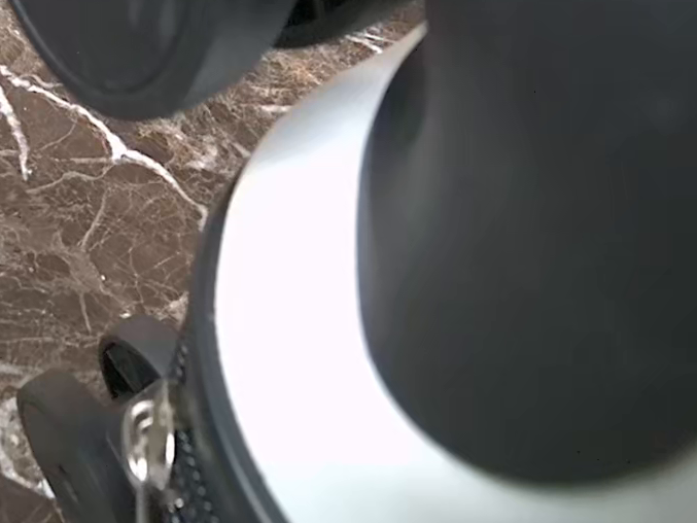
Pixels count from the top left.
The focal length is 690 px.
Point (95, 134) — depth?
~0.315 m.
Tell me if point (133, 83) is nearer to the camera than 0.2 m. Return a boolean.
True
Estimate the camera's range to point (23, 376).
~0.225 m.
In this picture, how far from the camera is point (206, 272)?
~0.092 m.
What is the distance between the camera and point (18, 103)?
~0.317 m.
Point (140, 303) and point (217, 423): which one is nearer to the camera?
Point (217, 423).
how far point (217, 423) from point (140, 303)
~0.185 m.
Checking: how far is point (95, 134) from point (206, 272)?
~0.253 m.
